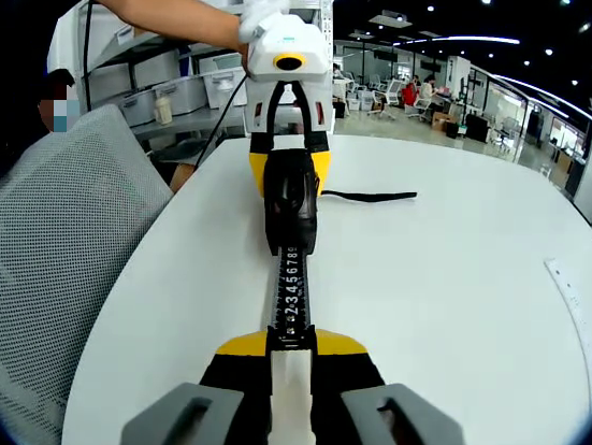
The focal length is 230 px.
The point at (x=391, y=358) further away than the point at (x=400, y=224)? No
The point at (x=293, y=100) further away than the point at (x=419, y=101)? No
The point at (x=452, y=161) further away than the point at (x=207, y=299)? Yes
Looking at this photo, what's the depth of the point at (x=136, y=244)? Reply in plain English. 257 millimeters.
